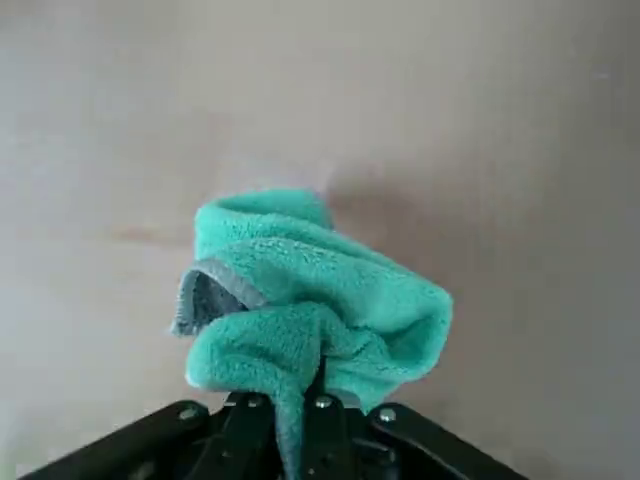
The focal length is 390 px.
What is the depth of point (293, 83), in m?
0.269
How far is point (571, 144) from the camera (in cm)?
22.4
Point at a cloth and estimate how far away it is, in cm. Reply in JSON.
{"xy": [294, 292], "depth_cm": 13.3}
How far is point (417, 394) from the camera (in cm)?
27.5
